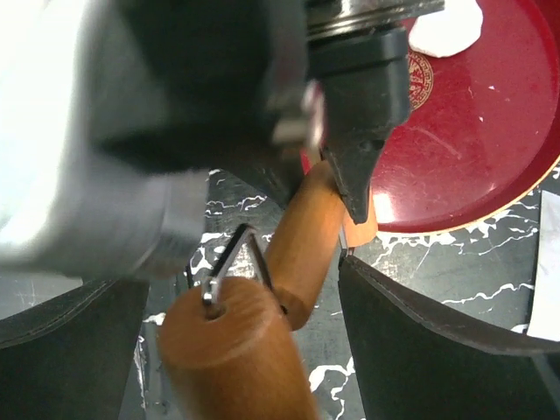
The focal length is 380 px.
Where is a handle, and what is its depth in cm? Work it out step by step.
Position in the image: (299, 254)
Opposite edges: (275, 233), (333, 254)
Apparent size = √((333 − 275)² + (254 − 233)²) = 62 px
True size ≈ 2.2 cm
Distance from the camera = focal length × true size / apparent size = 380 × 2.2 / 62 = 13.5 cm
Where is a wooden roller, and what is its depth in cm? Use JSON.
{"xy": [229, 354], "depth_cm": 7.3}
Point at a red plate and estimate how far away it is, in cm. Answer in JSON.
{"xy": [479, 144], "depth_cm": 34.1}
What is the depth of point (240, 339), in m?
0.07
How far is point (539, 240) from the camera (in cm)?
32.5
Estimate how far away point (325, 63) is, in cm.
7.3
